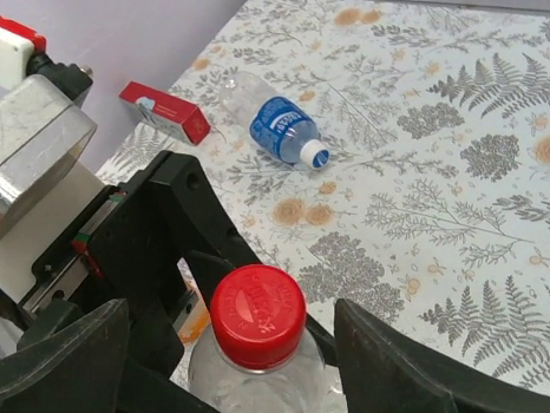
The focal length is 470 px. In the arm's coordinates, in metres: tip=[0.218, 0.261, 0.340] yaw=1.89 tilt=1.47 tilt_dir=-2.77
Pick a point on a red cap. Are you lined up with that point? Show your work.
Red cap: pixel (257, 310)
Where the gripper would land if lowered vertically: (229, 311)
Error right in the picture ≈ 0.009 m
Error up in the picture ≈ -0.001 m
Picture right, in the arm's axes = (cos(yaw), sin(yaw)) = (cos(1.89), sin(1.89)) = (-0.314, 0.949)
Picture up, in the arm's axes = (-sin(yaw), cos(yaw)) = (-0.949, -0.314)
Move = error right * picture right + error up * picture up = 0.009 * (-0.314, 0.949) + (-0.001) * (-0.949, -0.314) = (-0.002, 0.009) m
Goal = tip + move = (0.218, 0.261) + (-0.002, 0.009) = (0.216, 0.270) m
Distance to move = sqrt((-0.002)^2 + 0.009^2) = 0.009 m
Lined up (within 0.02 m)? 0.009 < 0.02, so yes
